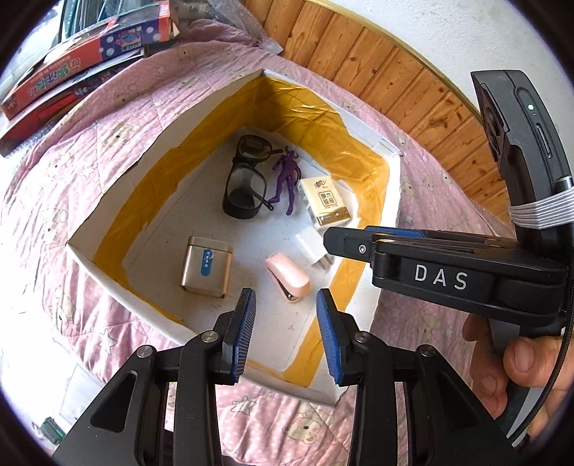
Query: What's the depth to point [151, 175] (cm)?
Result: Approximately 17.6 centimetres
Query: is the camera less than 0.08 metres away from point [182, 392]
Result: Yes
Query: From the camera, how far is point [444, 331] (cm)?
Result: Approximately 31.5 centimetres
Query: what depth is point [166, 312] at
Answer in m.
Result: Approximately 0.204 metres
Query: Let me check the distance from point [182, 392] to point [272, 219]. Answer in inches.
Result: Approximately 9.8 inches
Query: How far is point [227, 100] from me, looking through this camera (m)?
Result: Approximately 0.220 metres
